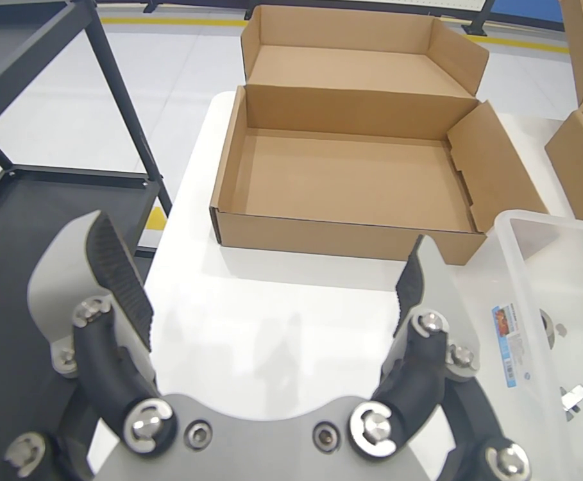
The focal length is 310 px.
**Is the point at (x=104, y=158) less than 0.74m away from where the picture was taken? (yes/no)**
no

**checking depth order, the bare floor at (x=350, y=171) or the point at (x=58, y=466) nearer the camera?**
point at (x=58, y=466)

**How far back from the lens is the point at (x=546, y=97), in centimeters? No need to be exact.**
164

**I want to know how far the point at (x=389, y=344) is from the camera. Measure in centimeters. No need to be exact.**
30

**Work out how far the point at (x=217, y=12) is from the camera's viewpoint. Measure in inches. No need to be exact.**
71

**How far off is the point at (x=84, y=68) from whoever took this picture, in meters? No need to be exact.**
1.42

